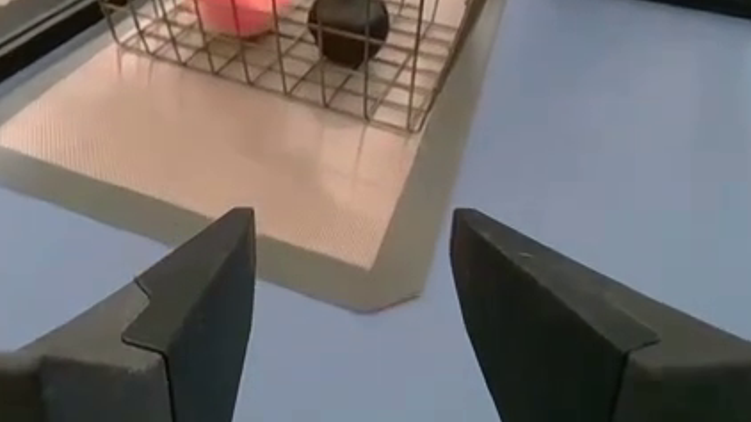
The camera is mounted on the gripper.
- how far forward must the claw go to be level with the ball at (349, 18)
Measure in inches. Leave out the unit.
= 11.7
